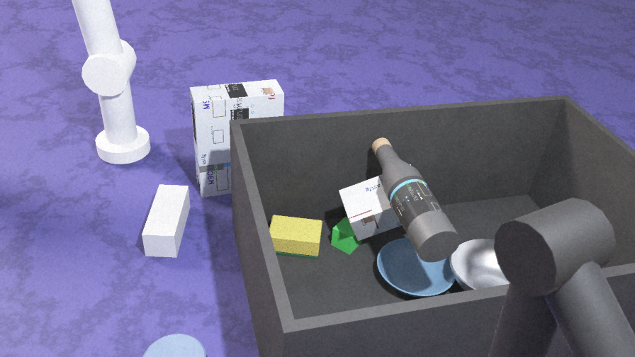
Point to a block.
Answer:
(166, 221)

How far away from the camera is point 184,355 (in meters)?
0.592

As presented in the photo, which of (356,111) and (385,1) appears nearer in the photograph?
(356,111)

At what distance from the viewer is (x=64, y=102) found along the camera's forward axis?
126.8 centimetres

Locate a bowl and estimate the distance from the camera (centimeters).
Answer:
(413,270), 91.1 centimeters

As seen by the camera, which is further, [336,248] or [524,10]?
[524,10]

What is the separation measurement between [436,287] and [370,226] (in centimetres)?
14.2

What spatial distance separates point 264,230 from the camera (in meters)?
0.653

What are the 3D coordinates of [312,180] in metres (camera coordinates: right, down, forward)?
(-0.008, 0.003, 0.940)

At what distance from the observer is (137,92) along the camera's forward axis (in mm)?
1327

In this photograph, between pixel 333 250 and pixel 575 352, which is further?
pixel 333 250

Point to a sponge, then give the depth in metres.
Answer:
(295, 236), 0.906 metres

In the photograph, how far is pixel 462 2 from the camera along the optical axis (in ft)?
6.563

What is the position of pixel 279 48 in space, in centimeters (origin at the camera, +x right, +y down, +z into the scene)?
(-10.8, -37.1, 158.0)

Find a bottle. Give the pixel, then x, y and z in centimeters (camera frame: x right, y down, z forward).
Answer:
[415, 206], at (13.5, 3.8, 76.0)

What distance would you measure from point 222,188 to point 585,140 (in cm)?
64.2

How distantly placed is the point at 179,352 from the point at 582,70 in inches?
57.19

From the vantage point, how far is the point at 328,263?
0.916 meters

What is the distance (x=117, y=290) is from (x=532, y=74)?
49.20 inches

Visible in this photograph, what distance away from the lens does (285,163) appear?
0.903m

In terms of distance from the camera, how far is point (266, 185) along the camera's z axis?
3.022 ft
